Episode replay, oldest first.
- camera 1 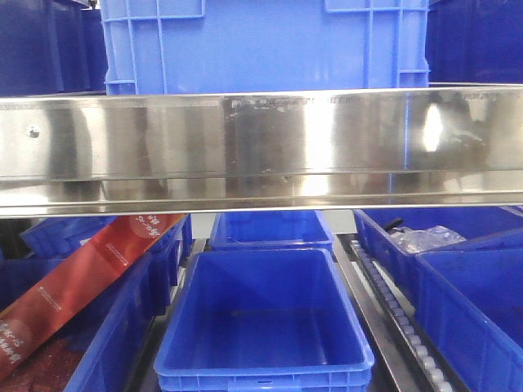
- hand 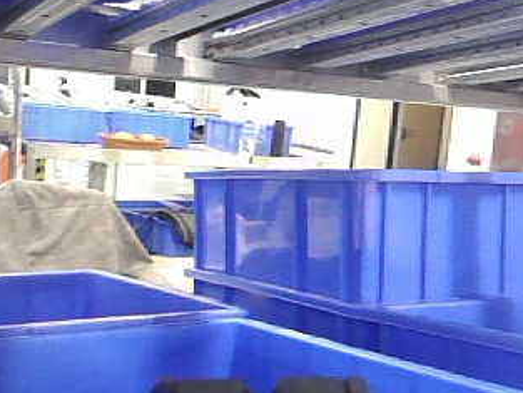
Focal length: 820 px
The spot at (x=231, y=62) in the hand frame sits 122.2cm from the camera.
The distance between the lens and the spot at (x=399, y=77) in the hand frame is 141.6cm.
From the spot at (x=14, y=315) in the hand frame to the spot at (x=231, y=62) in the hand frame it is 47.6cm.
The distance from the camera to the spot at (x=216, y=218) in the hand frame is 116.1cm.
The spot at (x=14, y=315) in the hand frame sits 103.2cm from the camera.
